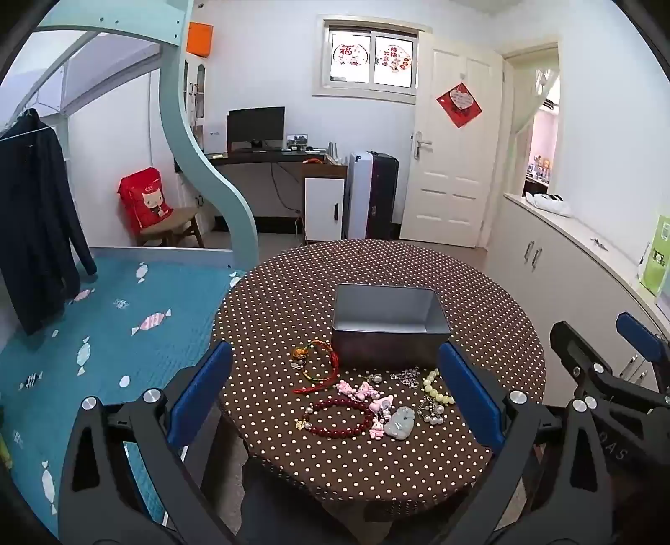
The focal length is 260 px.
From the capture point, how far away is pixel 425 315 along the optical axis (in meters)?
0.368

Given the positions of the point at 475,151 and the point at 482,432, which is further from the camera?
the point at 475,151

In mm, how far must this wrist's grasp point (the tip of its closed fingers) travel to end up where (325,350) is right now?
218

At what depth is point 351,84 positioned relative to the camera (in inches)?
72.66

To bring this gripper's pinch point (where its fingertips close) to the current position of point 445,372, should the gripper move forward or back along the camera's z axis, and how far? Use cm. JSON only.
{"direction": "back", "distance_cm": 2.9}

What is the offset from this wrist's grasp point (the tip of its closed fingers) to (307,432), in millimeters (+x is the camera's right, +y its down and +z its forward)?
(-29, 135, 100)

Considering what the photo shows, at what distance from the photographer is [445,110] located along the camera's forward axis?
5.680ft

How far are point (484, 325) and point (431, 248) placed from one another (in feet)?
6.770

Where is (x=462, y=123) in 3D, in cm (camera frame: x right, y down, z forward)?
(109.6, -127.1, 177.2)

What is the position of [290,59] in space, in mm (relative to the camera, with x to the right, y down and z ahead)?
(-395, -1817, 1643)

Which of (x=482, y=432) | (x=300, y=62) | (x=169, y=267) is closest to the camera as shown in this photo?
(x=482, y=432)

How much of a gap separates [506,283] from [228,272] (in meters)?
1.362

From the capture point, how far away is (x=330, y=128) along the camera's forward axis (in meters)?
1.969

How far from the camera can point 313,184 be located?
163.7cm

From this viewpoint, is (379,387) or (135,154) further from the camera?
(135,154)

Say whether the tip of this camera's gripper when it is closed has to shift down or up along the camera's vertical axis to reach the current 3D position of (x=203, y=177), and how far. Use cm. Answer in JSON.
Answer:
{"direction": "up", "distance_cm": 36.1}

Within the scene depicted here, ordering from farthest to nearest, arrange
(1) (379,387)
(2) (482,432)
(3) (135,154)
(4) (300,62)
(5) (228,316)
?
(4) (300,62), (3) (135,154), (5) (228,316), (1) (379,387), (2) (482,432)

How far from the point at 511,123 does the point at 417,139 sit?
100.8cm

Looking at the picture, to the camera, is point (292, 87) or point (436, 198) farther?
point (436, 198)

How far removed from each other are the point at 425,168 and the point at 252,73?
1.762m

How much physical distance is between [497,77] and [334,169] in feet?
5.998

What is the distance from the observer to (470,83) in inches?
61.41

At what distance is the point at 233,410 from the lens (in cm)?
24.2

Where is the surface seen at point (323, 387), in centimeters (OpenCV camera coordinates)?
(-1.4, 13.8, 28.2)

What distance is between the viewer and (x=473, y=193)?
2.093 meters

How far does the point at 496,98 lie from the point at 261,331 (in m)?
2.569

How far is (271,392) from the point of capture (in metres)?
0.271
